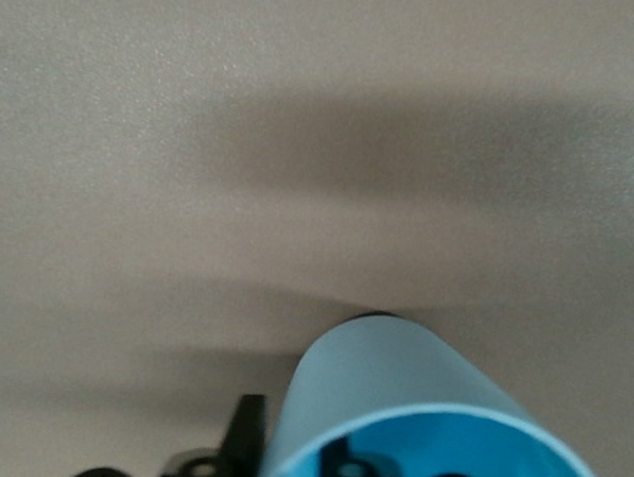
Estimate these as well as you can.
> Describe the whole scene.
A plain, slightly grainy greyish-beige surface fills most of the view, with soft shadows across it. At the bottom, a light blue, hollow, cup-like object opens toward the camera, with black gripper parts beside it and inside its opening.
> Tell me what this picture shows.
It shows a light blue cup-like object against a plain greyish-beige surface, with black gripper parts at the bottom edge.
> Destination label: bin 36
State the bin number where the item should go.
The item should go in bin 36.
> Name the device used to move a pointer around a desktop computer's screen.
A mouse
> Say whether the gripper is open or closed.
At least partly open
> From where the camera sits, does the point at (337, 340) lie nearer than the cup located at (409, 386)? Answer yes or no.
no
